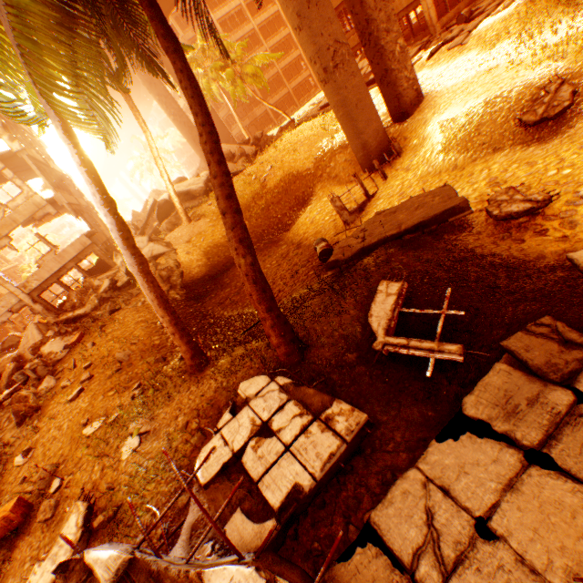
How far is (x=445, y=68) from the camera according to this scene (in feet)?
48.4

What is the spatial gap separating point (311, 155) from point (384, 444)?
57.2 feet

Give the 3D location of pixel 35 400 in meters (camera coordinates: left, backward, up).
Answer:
(8.80, -10.01, -3.74)

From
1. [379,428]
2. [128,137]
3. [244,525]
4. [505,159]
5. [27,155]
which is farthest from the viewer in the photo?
[128,137]

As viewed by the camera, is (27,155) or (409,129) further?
(27,155)

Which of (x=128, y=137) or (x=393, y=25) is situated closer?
(x=393, y=25)

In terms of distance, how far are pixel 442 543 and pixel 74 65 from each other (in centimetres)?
896

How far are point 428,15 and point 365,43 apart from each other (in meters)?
11.7

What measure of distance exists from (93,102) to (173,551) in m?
8.06

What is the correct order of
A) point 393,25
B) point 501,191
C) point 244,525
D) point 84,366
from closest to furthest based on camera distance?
1. point 244,525
2. point 501,191
3. point 84,366
4. point 393,25

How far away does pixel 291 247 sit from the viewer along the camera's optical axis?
13.5m

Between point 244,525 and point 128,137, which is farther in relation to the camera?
point 128,137

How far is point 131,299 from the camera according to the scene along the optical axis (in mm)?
13891

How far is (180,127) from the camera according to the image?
3052 centimetres

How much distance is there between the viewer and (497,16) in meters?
14.6

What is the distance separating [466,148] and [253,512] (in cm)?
1144

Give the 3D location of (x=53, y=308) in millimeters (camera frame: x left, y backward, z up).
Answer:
(15233, -18641, -1078)

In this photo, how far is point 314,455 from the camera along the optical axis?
3.58 metres

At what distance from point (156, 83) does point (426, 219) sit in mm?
33147

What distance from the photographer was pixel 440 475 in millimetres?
3201

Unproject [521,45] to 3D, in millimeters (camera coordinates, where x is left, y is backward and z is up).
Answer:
(-8976, -11375, 9615)

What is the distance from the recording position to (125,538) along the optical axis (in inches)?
170

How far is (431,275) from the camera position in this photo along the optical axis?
5859 mm
